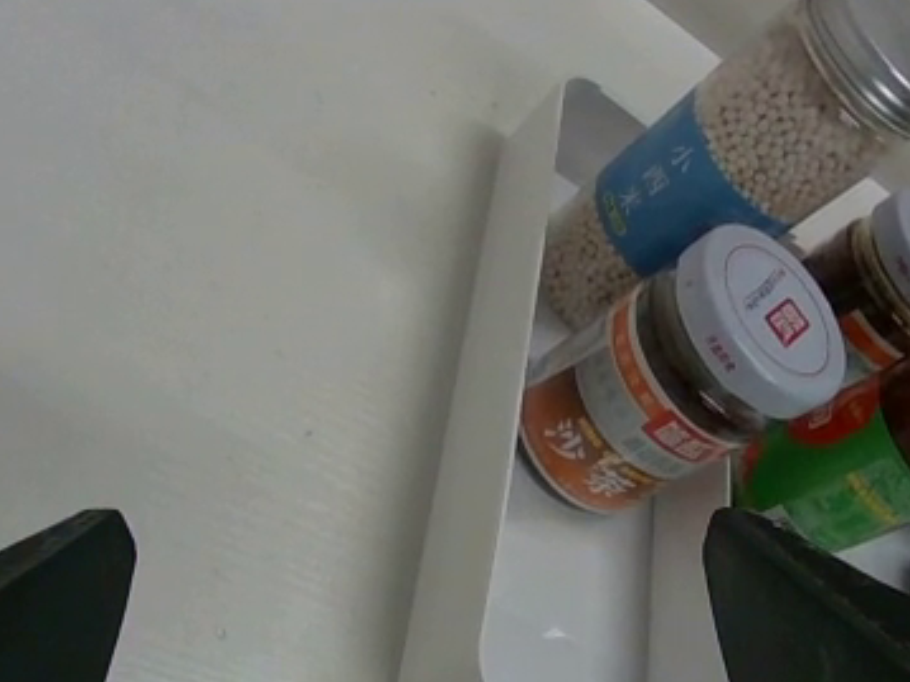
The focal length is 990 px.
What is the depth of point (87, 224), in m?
0.288
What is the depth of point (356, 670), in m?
0.274
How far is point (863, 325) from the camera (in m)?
0.379
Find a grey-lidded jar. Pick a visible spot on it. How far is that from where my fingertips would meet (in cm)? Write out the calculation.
Where the fingertips would meet: at (413, 532), depth ≈ 14.9 cm
Grey-lidded jar: at (845, 79), depth ≈ 28.6 cm
Ahead = object depth − fingertip depth = 28.6 − 14.9 = 13.7 cm
Right of the fingertips ≈ 12.1 cm
Down from the fingertips ≈ -11.6 cm
Distance = √(ahead² + right² + down²) = √(13.7² + 12.1² + (-11.6)²) = 21.6 cm
